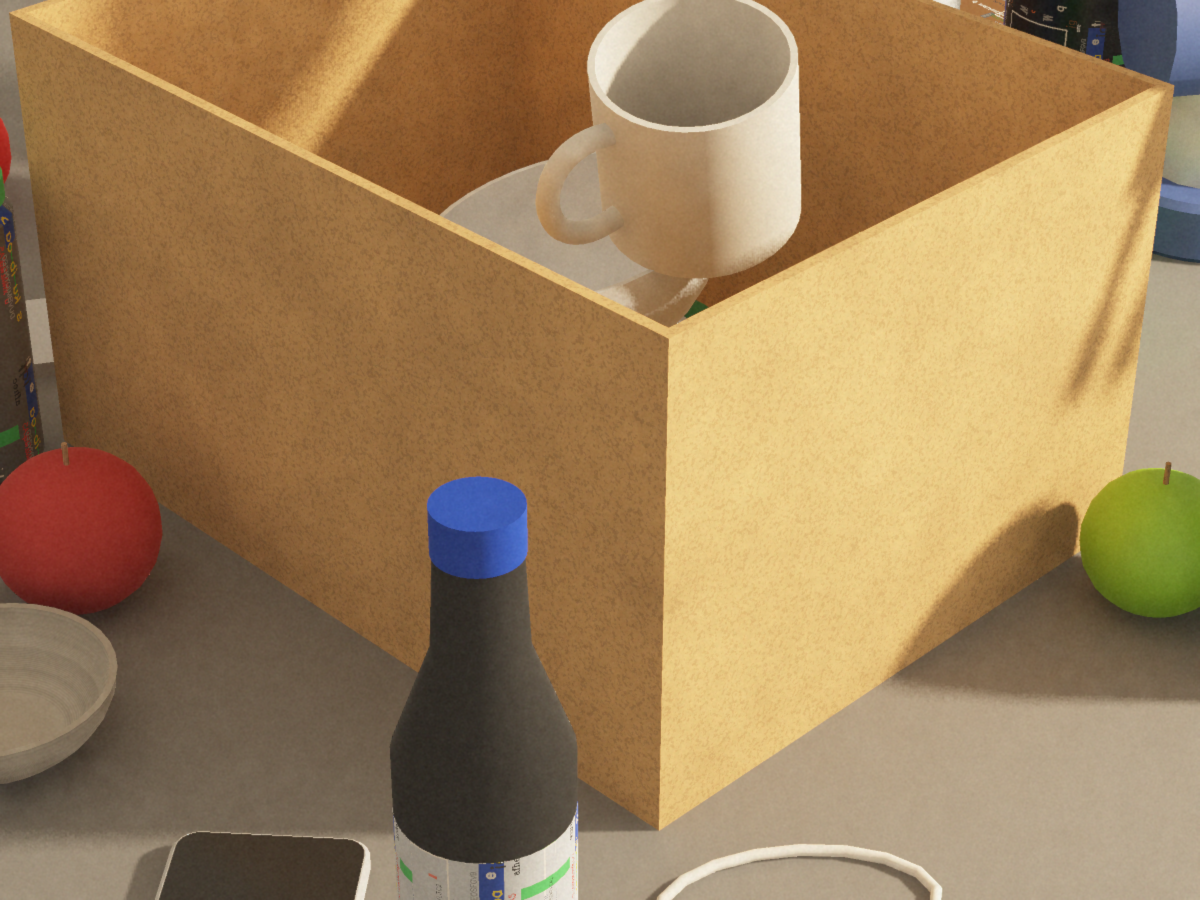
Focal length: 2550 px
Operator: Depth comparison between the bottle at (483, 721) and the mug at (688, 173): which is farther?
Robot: For the bottle at (483, 721) versus the mug at (688, 173), the deeper object is the mug.
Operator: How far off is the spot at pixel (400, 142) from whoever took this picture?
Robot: Along the camera's viewing axis, the spot at pixel (400, 142) is 1.309 m out.
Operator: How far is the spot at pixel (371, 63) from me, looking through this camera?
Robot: From the viewpoint of this photo, the spot at pixel (371, 63) is 1.273 m away.
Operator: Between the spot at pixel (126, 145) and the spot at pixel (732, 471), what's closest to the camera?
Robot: Between the spot at pixel (126, 145) and the spot at pixel (732, 471), the one that comes first in depth is the spot at pixel (732, 471).
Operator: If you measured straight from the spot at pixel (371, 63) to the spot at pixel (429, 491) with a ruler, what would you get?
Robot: distance from the spot at pixel (371, 63) to the spot at pixel (429, 491) is roughly 0.333 m
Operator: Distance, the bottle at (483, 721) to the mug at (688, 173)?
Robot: distance from the bottle at (483, 721) to the mug at (688, 173) is roughly 0.319 m
